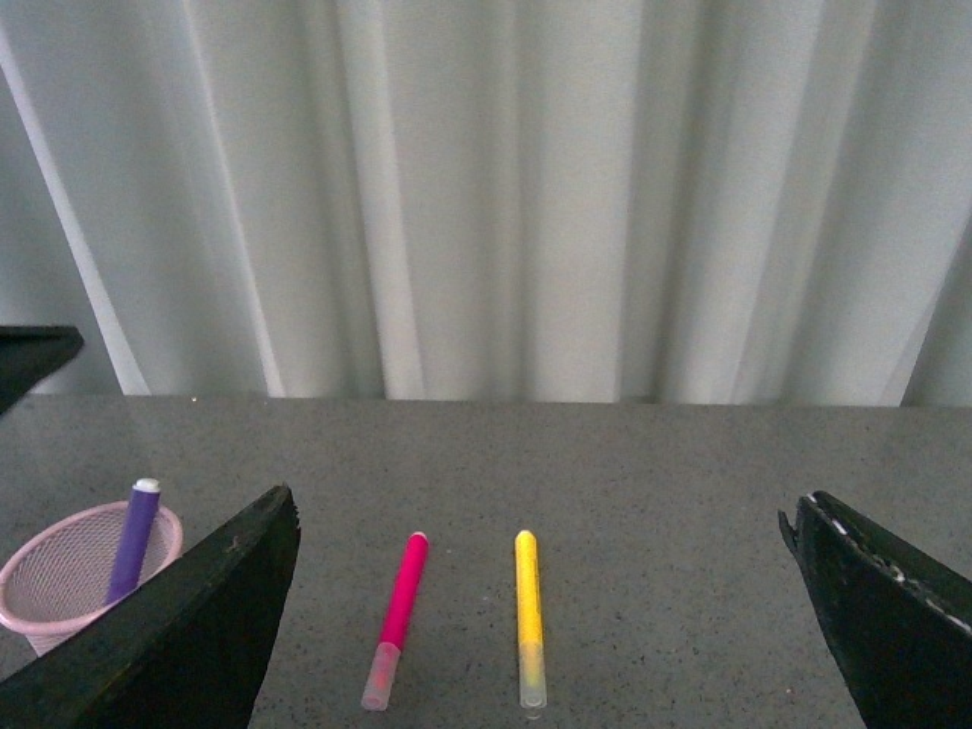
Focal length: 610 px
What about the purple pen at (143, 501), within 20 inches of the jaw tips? Yes
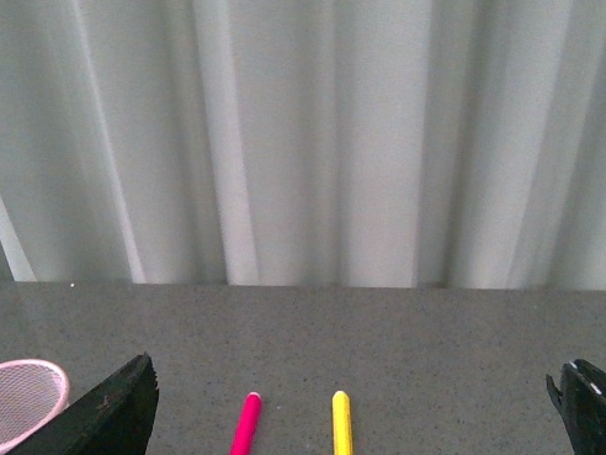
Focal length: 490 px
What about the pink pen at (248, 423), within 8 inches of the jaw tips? No
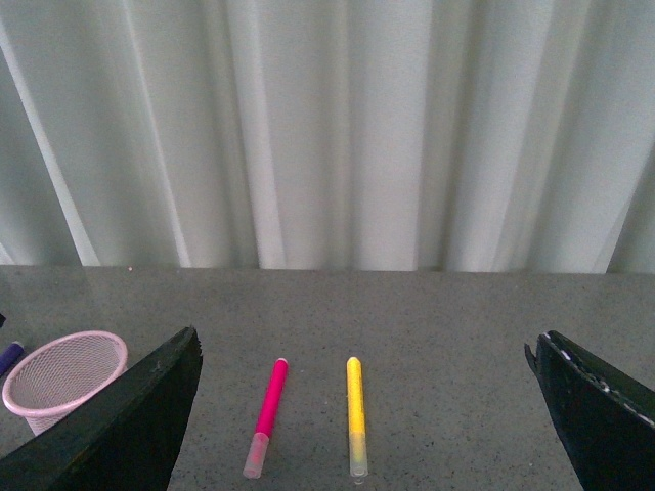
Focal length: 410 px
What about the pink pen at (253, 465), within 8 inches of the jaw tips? No
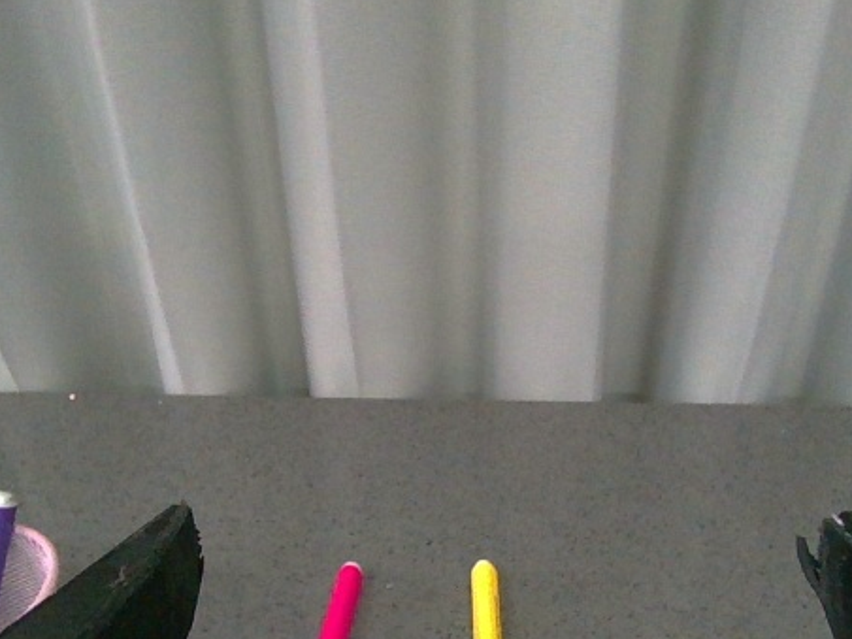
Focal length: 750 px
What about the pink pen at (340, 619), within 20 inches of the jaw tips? Yes
